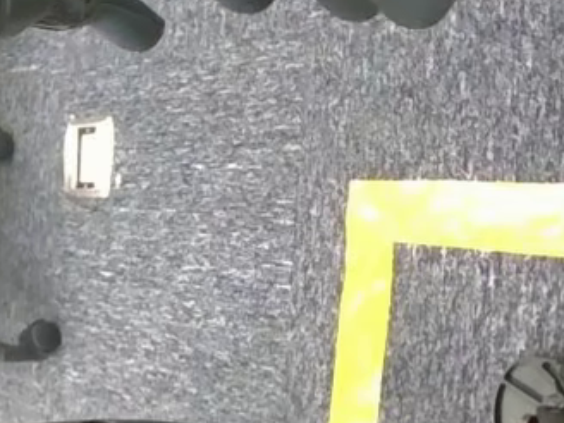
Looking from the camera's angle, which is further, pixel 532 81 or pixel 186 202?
pixel 186 202

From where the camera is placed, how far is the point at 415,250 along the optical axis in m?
0.717

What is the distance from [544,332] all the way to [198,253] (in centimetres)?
44.1

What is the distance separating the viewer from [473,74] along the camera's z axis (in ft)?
2.291

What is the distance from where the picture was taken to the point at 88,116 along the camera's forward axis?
1.119m

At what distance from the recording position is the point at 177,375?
92.0cm

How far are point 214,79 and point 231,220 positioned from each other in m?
0.185

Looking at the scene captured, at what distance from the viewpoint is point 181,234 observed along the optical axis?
94.7 centimetres

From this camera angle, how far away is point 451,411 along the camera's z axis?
2.223 ft

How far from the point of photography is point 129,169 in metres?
1.036

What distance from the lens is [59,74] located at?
119.5 centimetres

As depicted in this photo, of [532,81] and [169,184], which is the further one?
[169,184]

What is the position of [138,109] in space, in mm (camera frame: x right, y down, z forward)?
(-199, -140, 1037)

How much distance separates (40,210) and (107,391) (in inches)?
13.22

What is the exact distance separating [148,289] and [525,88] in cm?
54.1

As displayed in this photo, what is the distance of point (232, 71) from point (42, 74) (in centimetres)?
46.0

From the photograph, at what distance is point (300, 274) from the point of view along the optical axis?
811 mm

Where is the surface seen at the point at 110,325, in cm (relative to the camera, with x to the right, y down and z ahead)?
(-23.8, 15.9, 102.1)

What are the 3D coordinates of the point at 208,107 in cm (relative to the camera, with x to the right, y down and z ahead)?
(-9.2, -12.8, 93.8)

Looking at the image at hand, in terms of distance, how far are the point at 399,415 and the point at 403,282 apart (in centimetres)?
12.8

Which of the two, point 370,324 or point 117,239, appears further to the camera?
point 117,239
